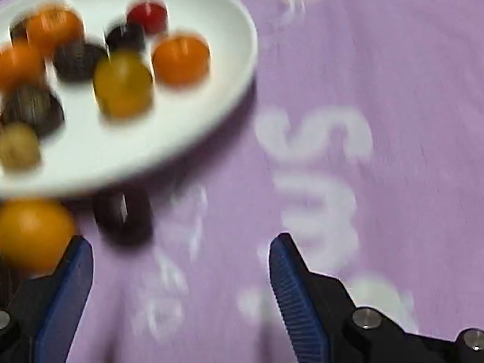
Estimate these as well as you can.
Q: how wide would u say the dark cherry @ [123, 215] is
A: Around 0.026 meters.
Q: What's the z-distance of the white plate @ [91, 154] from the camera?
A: Around 0.225 meters.
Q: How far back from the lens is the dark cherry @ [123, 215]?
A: Around 0.178 meters.
